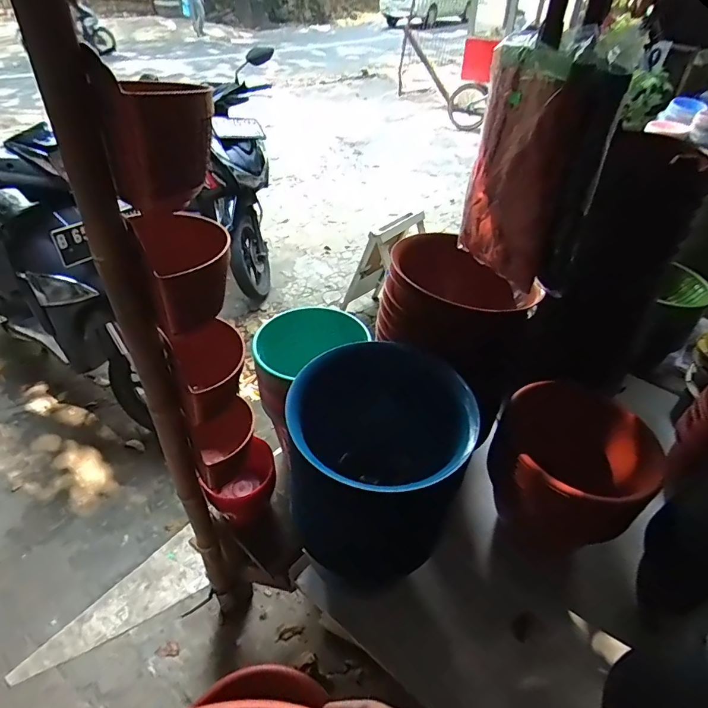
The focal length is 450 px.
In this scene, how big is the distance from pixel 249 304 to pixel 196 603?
1.555 meters

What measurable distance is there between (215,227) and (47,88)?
0.769ft

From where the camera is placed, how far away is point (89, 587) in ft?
4.483

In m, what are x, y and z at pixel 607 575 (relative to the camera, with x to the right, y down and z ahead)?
(0.519, 0.454, 0.922)

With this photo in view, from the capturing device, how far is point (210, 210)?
2303 millimetres

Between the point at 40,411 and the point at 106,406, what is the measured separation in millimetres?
239

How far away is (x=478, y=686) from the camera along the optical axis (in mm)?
821

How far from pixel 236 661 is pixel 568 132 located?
1430mm

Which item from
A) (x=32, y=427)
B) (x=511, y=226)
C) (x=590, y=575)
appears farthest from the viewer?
(x=32, y=427)

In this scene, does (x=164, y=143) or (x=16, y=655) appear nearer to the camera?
(x=164, y=143)

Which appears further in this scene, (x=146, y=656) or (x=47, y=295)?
(x=47, y=295)

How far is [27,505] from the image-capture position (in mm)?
1558

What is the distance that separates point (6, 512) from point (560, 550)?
67.09 inches

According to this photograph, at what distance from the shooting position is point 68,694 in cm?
117.4

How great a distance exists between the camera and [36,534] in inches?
58.02

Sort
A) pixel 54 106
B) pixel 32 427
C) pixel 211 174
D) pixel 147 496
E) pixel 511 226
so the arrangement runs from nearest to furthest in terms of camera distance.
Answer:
pixel 54 106 < pixel 511 226 < pixel 147 496 < pixel 32 427 < pixel 211 174

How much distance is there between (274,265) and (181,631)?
6.862ft

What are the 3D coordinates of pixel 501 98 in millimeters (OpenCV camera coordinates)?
(190, -331, 583)

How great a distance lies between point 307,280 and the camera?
2728mm

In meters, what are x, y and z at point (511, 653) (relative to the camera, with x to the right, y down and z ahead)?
(0.306, 0.579, 0.871)

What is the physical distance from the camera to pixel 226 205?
229.6 cm

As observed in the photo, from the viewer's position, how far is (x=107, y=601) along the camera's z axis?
131.3 centimetres

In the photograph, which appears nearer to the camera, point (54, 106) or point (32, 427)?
point (54, 106)
